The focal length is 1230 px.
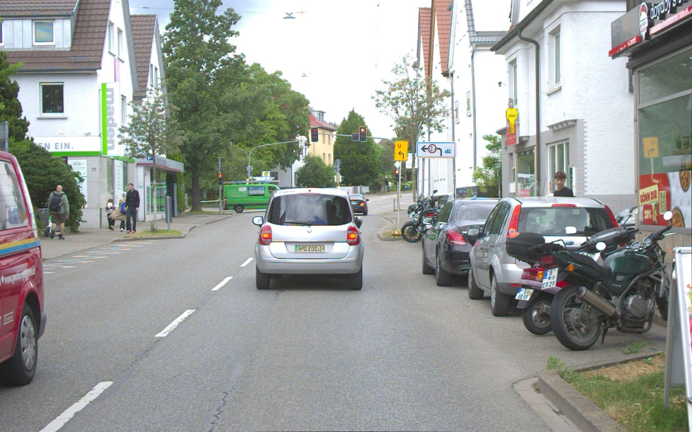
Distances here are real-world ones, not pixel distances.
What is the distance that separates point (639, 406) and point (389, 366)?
10.7 feet

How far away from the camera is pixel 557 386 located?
30.4ft

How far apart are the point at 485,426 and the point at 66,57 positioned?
4650 cm

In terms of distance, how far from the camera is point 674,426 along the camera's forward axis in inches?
290

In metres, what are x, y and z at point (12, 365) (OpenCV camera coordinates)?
(-2.45, 1.13, 9.14)

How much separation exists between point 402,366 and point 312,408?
2.26 metres

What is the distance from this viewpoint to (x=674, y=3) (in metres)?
20.9

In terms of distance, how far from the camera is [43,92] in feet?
171

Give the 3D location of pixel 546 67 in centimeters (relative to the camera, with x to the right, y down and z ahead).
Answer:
(606, -429, 3689)

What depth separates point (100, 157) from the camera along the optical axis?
2054 inches

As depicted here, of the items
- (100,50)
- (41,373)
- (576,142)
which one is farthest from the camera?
(100,50)

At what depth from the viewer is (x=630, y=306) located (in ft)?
38.3

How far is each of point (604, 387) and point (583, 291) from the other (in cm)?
270

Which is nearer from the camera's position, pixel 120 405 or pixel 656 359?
pixel 120 405

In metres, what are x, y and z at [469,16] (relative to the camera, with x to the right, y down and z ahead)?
(5.75, -8.84, 56.28)

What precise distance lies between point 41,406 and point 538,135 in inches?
1192

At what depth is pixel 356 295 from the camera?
18.2 metres

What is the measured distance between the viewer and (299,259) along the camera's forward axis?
59.6 feet

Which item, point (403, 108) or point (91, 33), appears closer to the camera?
point (403, 108)

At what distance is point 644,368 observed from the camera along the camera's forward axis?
33.8 feet

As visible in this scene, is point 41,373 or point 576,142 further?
point 576,142

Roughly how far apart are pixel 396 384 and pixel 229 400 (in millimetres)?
1486

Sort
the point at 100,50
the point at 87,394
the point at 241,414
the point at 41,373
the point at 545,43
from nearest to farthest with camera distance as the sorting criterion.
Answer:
the point at 241,414
the point at 87,394
the point at 41,373
the point at 545,43
the point at 100,50
